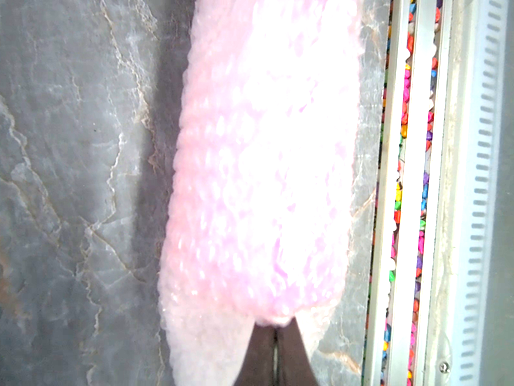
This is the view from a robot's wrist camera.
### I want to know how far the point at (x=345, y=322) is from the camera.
17.7 centimeters.

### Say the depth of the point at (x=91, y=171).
14.0 centimeters.

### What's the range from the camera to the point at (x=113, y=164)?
14.2 centimeters.

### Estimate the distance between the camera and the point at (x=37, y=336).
13.8 centimeters.

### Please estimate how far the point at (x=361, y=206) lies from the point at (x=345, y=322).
9.2 centimeters.

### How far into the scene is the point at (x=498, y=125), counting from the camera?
20.3 centimeters.

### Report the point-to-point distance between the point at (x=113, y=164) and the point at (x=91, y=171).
1.3 centimeters.

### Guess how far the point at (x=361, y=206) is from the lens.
17.7 centimeters.

